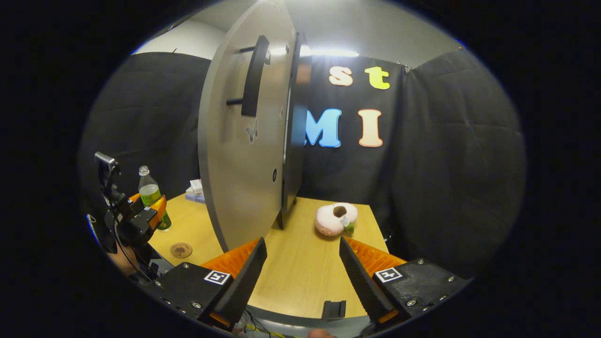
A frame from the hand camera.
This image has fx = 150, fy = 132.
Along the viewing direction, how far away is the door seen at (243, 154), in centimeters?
roughly 23.0 centimeters
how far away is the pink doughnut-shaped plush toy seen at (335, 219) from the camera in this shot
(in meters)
roughly 0.540 meters
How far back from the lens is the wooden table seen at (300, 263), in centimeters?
roughly 40.4 centimeters
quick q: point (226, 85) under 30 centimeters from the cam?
yes
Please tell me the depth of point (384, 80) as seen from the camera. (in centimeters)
roughly 79.3 centimeters
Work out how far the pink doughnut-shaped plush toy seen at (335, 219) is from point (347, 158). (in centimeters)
roughly 51.8 centimeters
